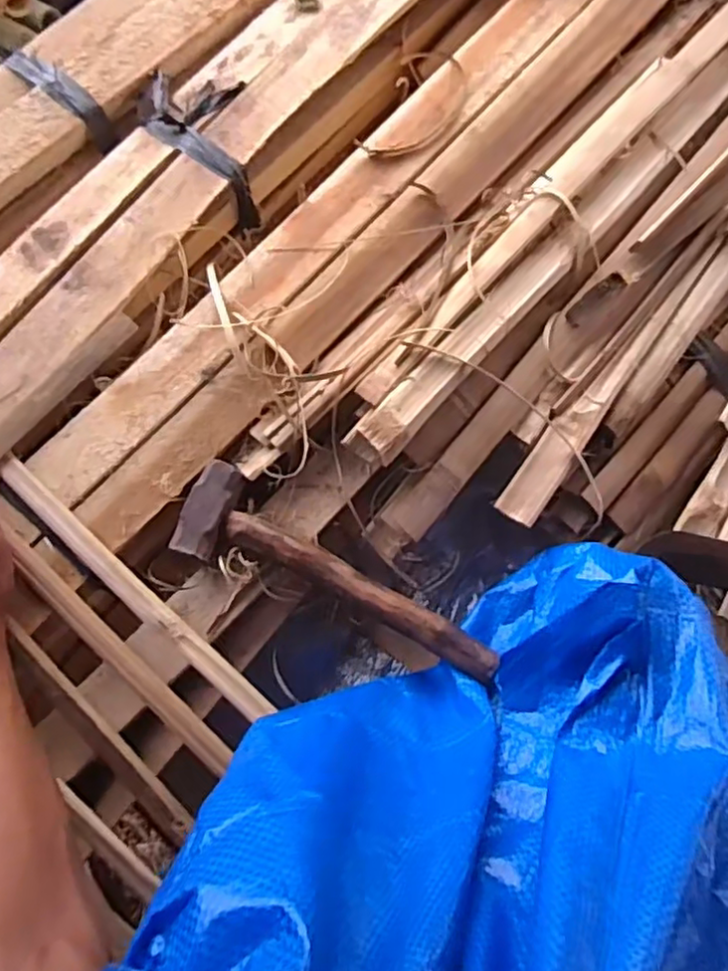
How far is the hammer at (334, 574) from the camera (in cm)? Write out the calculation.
Edge pixels: (176, 522), (497, 659)
Actual span across the view ≈ 27.2 cm
Span in pixels = √((497 − 176)² + (659 − 522)²) = 349 px
Focal length ≈ 660 px
Depth = focal length × actual span ÷ span in pixels = 660 × 27.2 ÷ 349 = 51.4 cm
